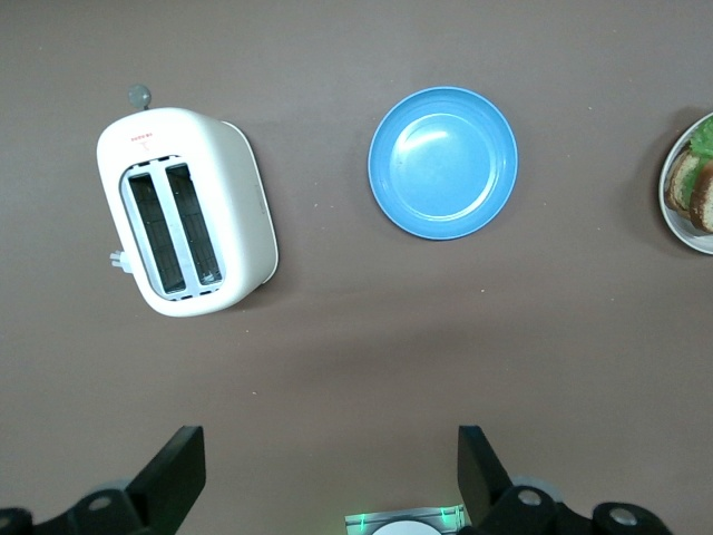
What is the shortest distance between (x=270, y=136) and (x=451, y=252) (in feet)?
0.988

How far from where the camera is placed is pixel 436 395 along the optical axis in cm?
66.3

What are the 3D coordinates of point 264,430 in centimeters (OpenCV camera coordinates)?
(-15.1, 25.0, 68.0)

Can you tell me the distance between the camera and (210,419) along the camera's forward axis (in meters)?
0.678

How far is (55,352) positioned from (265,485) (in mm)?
390

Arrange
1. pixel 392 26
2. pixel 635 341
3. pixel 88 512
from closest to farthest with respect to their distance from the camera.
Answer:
pixel 88 512
pixel 392 26
pixel 635 341

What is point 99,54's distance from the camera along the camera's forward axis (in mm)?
575

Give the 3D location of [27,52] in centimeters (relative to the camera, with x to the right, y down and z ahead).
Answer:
(-44.7, -29.5, 57.7)

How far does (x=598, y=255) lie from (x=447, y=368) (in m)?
0.273

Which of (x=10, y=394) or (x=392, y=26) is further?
(x=10, y=394)

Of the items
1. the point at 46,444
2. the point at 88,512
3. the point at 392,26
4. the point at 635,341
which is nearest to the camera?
the point at 88,512

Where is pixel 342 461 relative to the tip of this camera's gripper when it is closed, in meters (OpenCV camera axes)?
(-0.018, 0.241, 0.524)

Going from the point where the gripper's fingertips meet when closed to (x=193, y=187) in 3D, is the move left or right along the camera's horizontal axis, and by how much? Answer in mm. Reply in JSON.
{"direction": "left", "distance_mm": 181}

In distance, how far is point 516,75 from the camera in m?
0.571

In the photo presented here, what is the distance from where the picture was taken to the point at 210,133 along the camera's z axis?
1.486 ft

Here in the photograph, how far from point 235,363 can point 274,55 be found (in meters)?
0.444

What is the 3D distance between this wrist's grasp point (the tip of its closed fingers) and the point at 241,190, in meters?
0.391

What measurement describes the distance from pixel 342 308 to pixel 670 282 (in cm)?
47.8

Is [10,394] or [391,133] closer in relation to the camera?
[391,133]

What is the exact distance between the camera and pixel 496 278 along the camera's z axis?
626 millimetres

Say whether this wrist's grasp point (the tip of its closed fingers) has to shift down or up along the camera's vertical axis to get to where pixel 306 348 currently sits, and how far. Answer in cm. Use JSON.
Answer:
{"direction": "down", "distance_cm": 5.2}

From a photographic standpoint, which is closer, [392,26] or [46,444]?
[392,26]

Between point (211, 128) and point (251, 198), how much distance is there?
0.095m

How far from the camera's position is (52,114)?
592 mm

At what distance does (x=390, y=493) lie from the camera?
0.699 meters

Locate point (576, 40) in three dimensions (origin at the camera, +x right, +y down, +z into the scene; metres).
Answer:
(0.284, -0.304, 0.561)

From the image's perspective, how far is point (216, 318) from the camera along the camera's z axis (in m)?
0.645
